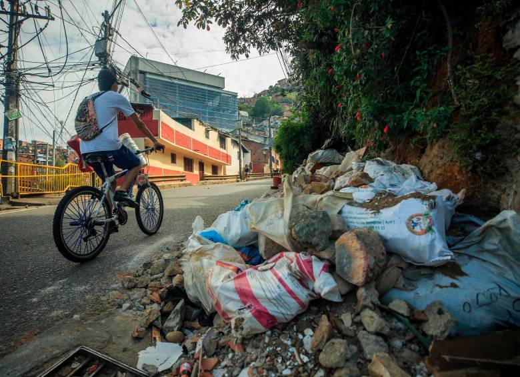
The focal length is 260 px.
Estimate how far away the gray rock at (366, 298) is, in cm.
114.6
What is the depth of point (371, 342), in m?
1.016
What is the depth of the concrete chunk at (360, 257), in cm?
120.3
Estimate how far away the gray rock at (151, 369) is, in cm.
112.9
